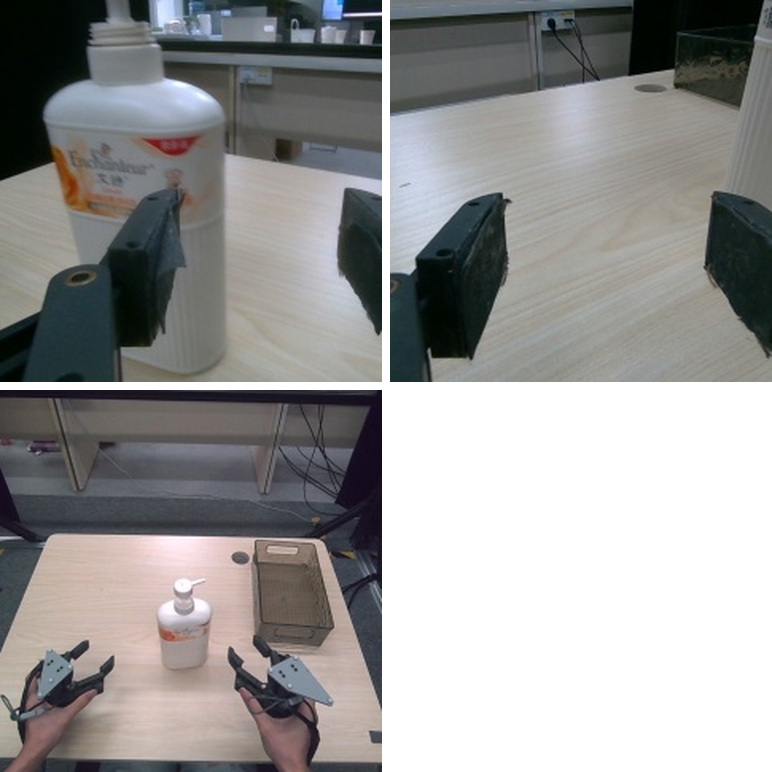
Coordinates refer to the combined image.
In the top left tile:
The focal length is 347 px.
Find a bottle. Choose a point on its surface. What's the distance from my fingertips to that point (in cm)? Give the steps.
Where the fingertips would meet: at (255, 217), depth ≈ 11.2 cm
Bottle: at (133, 182), depth ≈ 17.6 cm
Ahead = object depth − fingertip depth = 17.6 − 11.2 = 6.4 cm
Right of the fingertips ≈ -5.7 cm
Down from the fingertips ≈ -1.3 cm
Total distance = √(ahead² + right² + down²) = √(6.4² + (-5.7)² + (-1.3)²) = 8.7 cm
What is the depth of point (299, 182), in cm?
50.4
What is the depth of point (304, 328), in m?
0.26
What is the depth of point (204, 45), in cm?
128.3
